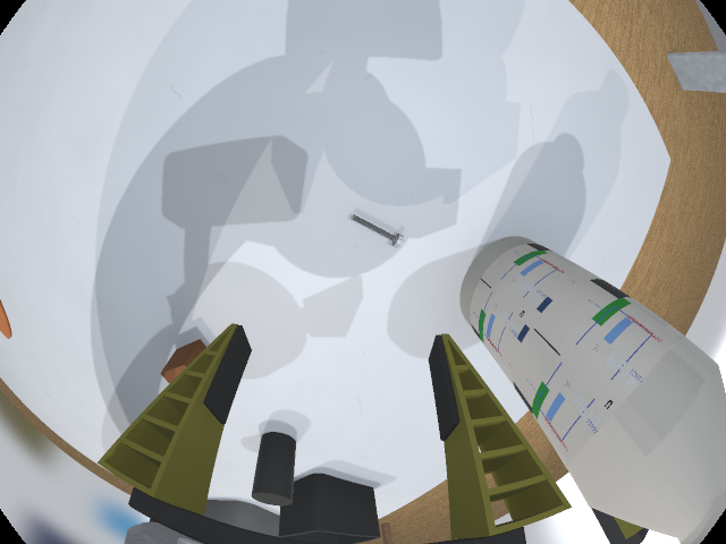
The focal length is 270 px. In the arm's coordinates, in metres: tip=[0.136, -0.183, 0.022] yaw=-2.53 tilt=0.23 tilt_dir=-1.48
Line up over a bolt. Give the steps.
Bolt: at (380, 231)
Where the gripper would land: (335, 274)
Error right in the picture ≈ 0.022 m
Error up in the picture ≈ 0.025 m
Picture right, in the arm's axes = (cos(yaw), sin(yaw)) = (cos(-2.53), sin(-2.53)) = (-0.819, -0.574)
Picture up, in the arm's axes = (-sin(yaw), cos(yaw)) = (0.574, -0.819)
Move = error right * picture right + error up * picture up = 0.022 * (-0.819, -0.574) + 0.025 * (0.574, -0.819) = (-0.004, -0.033) m
Target = tip + move = (0.136, -0.183) + (-0.004, -0.033) = (0.132, -0.216) m
Length of the move = sqrt((-0.004)^2 + (-0.033)^2) = 0.033 m
Lined up before the move (within 0.02 m)? 0.033 >= 0.02, so no
